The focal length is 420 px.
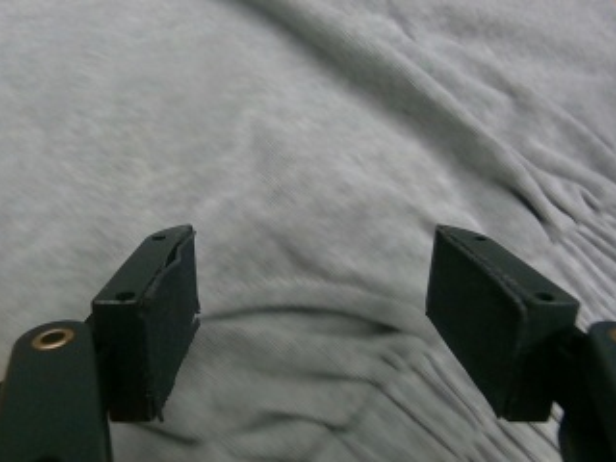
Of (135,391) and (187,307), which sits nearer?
(135,391)

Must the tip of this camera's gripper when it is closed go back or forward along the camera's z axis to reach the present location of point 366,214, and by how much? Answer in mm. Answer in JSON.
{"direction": "forward", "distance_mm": 39}

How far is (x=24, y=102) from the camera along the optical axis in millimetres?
152

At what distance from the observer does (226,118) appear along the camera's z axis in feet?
0.555

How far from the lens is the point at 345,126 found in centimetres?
18.2

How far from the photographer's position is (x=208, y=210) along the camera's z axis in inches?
5.44

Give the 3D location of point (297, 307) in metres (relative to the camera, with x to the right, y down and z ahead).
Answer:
(-0.004, 0.024, 0.134)

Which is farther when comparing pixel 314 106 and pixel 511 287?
pixel 314 106

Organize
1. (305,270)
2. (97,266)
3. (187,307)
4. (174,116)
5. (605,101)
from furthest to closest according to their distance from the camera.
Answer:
(605,101), (174,116), (305,270), (97,266), (187,307)

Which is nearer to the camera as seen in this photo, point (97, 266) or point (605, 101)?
point (97, 266)

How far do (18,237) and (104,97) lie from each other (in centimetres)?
7.0

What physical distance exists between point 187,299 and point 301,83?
0.133 meters

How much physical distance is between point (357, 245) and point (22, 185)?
116mm

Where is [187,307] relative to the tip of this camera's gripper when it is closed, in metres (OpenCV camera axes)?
(-0.026, 0.009, -0.027)

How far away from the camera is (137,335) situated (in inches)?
2.58

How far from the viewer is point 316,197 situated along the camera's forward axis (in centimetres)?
15.2

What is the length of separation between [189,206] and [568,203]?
0.156 metres

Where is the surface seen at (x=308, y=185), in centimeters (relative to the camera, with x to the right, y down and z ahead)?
(0.0, -1.7, 15.4)

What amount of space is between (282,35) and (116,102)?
0.089 m

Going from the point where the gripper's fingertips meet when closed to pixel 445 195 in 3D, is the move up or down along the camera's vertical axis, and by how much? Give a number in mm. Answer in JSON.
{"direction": "up", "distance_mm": 22}

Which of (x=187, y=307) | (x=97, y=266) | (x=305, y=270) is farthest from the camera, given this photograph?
(x=305, y=270)

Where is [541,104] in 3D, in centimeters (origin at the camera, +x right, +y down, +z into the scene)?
(11.4, -6.2, 21.5)

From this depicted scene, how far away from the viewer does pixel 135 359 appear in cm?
6.6

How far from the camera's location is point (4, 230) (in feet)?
0.405

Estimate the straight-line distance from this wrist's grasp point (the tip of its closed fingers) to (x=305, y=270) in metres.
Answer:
0.027

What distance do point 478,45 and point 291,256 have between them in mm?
181

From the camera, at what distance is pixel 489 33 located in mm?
246
